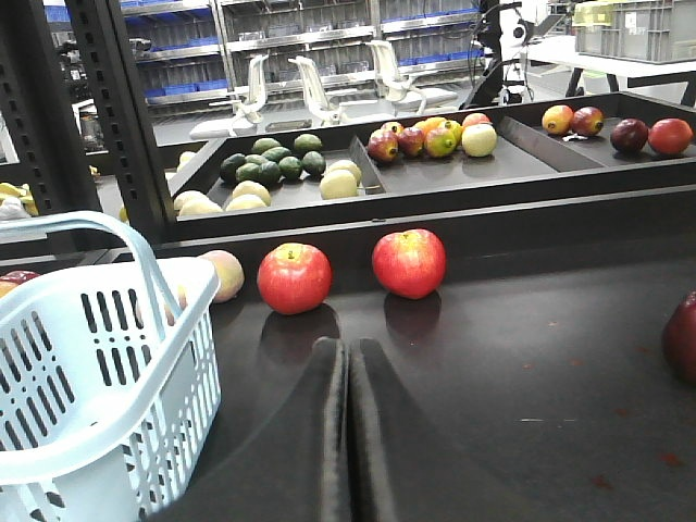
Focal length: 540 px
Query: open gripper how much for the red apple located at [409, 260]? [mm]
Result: 96 millimetres
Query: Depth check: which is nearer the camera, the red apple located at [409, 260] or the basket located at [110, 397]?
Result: the basket
